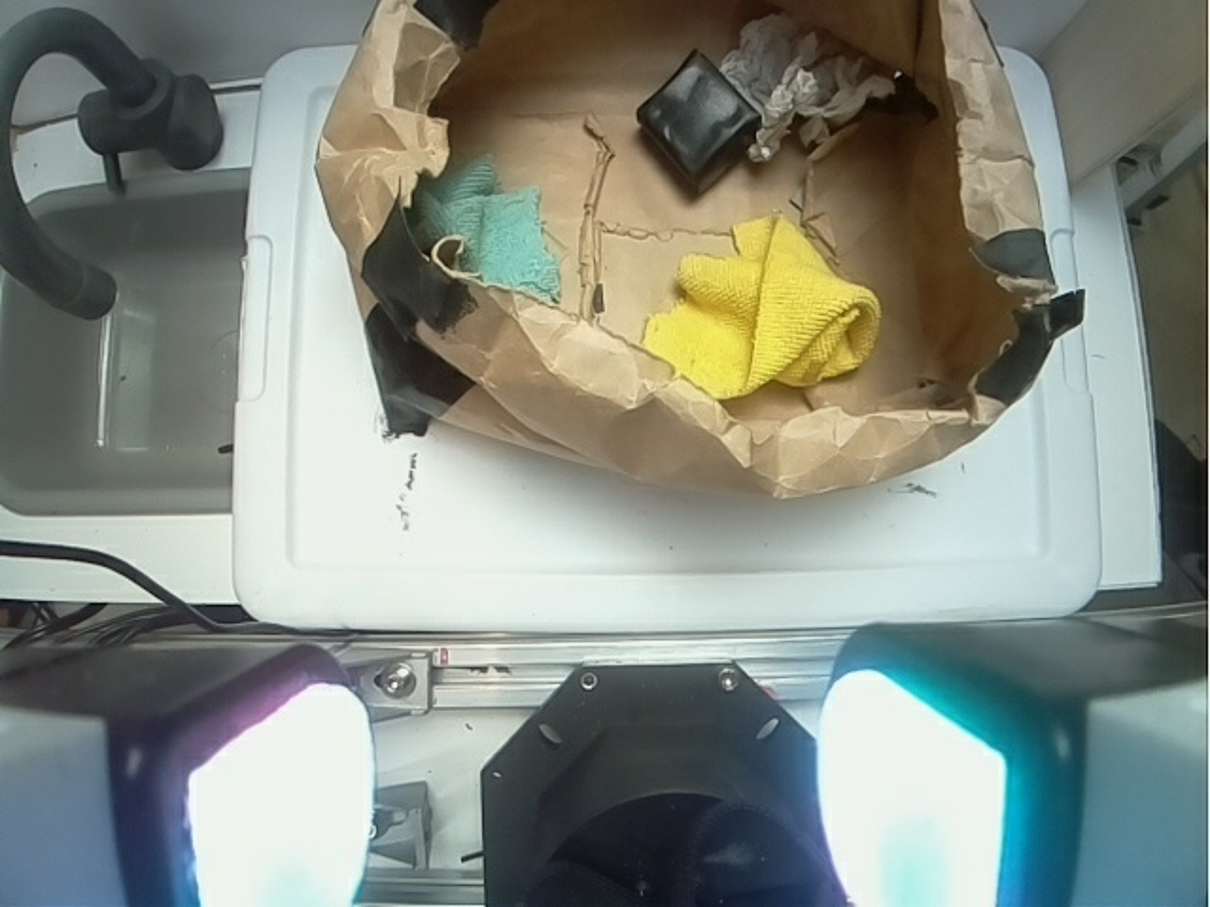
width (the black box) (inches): 1.8
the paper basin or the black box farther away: black box
